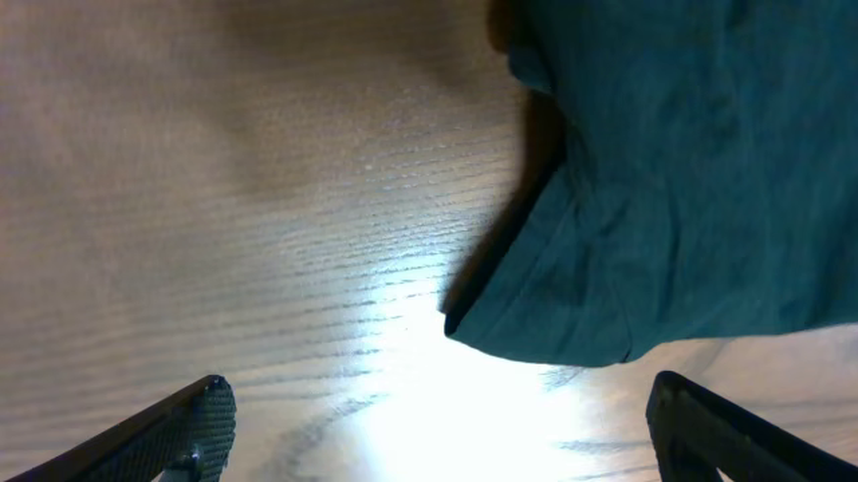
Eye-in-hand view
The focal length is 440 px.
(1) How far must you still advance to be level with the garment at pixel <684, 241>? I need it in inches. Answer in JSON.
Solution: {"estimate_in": 3.6}
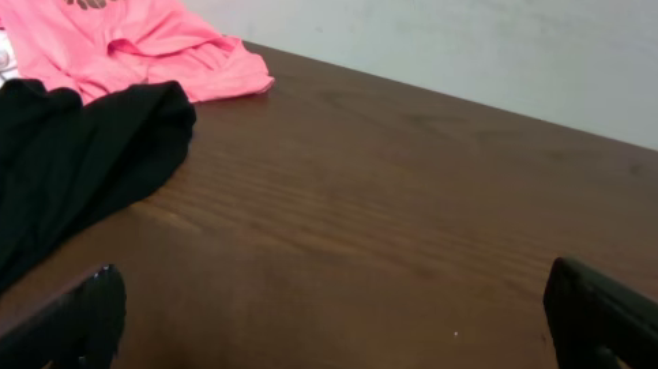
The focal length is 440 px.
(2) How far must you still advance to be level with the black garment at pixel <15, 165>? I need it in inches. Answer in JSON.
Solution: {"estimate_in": 5.7}
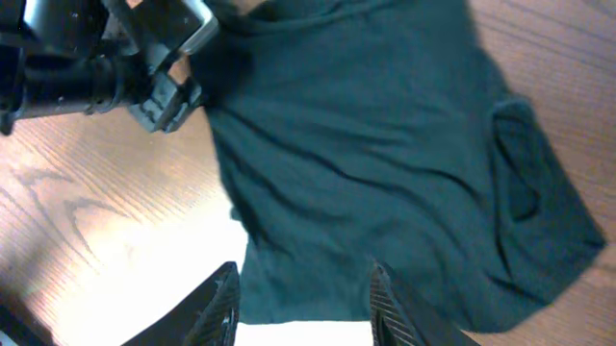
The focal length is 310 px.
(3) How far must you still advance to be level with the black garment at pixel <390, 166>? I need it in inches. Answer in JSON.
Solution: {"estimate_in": 9.2}
